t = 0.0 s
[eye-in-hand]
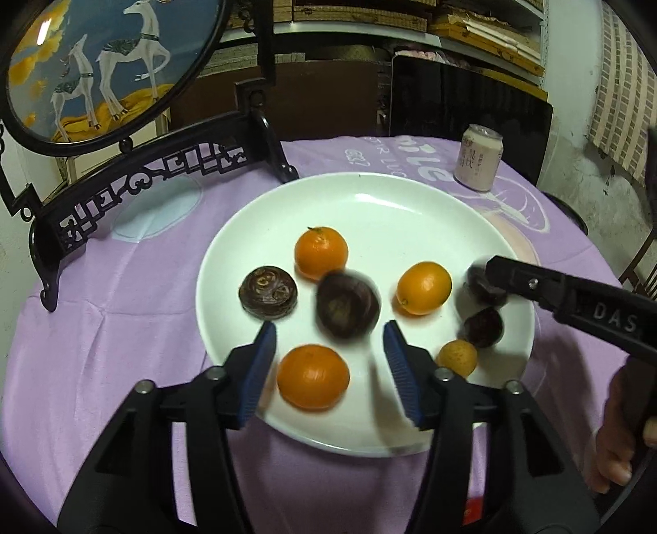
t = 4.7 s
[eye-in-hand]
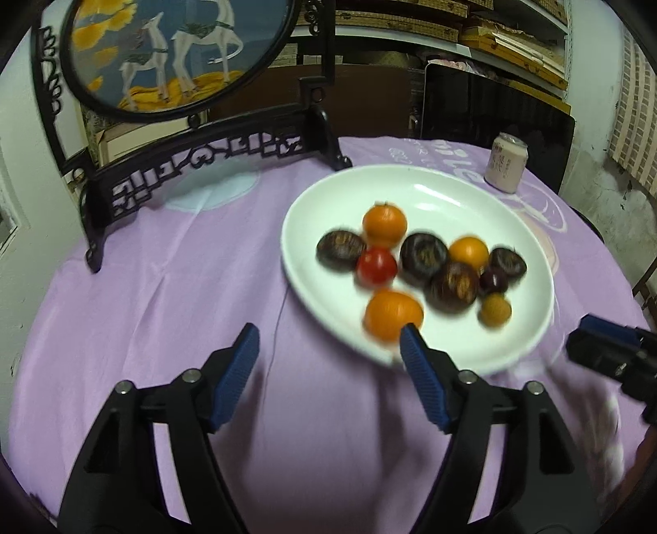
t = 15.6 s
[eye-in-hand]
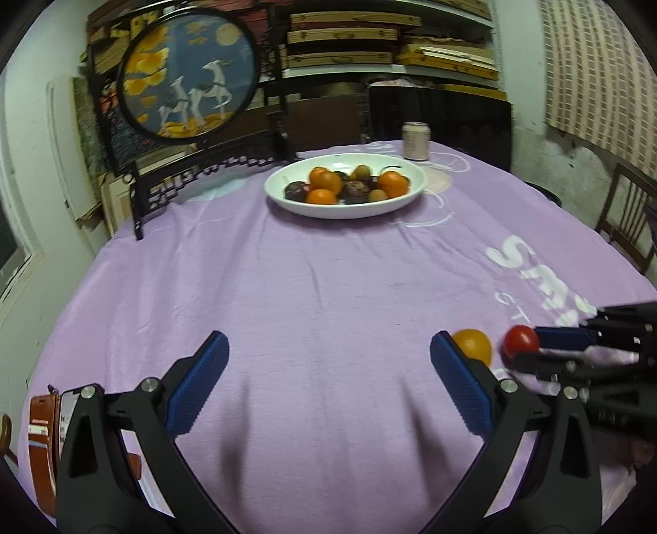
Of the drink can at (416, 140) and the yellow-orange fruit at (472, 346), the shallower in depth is the yellow-orange fruit.
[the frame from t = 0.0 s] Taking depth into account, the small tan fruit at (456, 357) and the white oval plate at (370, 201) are 17.9 cm apart.
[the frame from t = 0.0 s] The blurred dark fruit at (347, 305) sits 13.8 cm from the camera.
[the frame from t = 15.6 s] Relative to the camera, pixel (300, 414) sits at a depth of 13.9 cm.
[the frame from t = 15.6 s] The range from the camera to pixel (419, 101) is 100.4 cm.
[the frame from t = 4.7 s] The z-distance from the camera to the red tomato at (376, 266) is 17.5 cm.
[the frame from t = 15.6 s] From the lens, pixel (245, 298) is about 22.8 cm away.
